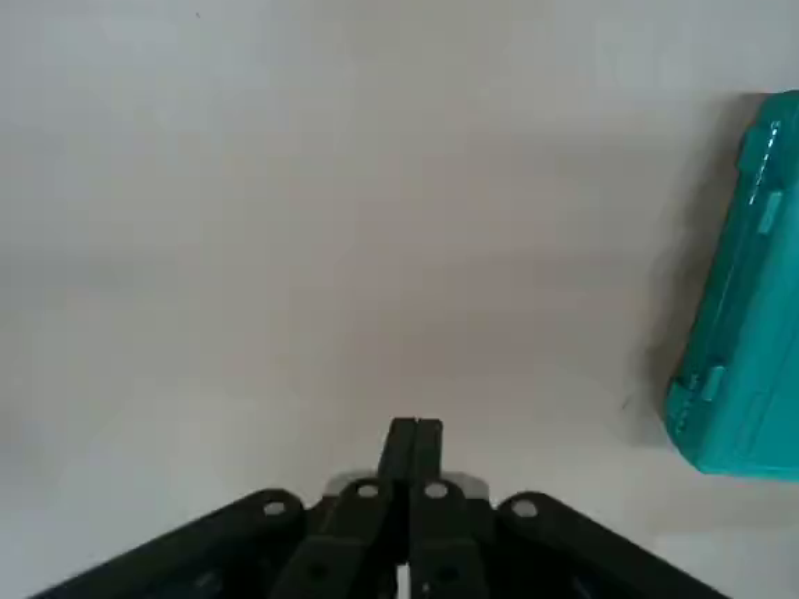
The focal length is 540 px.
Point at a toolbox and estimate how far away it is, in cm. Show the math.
Pixel: (780, 391)
Edge pixels: (777, 95), (777, 477)
Size in the image = 477 - 95 = 382 px
Actual size ≈ 34.6 cm
Depth = focal length × actual size / size in the image = 540 × 34.6 / 382 = 48.9 cm
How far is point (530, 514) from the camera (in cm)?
10.1
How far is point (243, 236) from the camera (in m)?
0.454
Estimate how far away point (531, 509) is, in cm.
10.2
